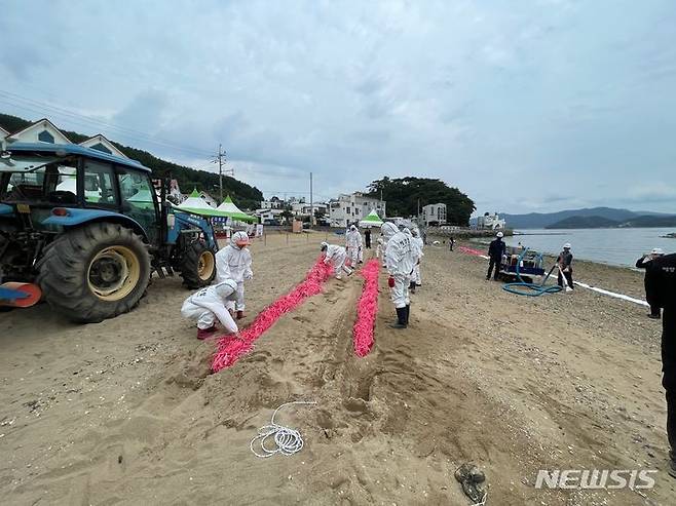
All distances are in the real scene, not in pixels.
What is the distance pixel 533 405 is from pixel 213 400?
3.20 meters

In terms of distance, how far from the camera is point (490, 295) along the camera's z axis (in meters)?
9.56

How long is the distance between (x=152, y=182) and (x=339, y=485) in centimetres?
632

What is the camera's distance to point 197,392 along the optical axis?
305 cm

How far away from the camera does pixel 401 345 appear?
15.1 feet

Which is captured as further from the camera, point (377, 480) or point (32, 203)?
point (32, 203)

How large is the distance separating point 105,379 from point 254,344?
5.03 ft

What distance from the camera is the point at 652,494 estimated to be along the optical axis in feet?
7.57

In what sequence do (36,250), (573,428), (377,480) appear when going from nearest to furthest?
1. (377,480)
2. (573,428)
3. (36,250)

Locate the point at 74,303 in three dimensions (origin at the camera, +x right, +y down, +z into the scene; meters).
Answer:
(-3.50, 0.67, 4.24)

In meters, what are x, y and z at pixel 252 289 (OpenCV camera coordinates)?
(-2.12, 0.91, 7.87)

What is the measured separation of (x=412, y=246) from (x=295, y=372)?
331cm

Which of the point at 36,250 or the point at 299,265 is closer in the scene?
the point at 36,250

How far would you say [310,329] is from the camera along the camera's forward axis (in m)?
4.74

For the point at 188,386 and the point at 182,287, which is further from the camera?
the point at 182,287

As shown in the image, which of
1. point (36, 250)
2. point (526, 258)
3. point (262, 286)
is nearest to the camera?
point (36, 250)

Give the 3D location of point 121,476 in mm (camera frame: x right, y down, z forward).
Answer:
(-1405, 1455, 2074)

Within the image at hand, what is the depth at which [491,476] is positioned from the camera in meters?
2.24

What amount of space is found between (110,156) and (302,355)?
455 centimetres

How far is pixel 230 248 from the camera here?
17.1 feet

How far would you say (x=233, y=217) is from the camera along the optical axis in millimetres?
25188

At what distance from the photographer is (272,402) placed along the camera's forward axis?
286 cm

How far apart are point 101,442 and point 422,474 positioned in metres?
2.35
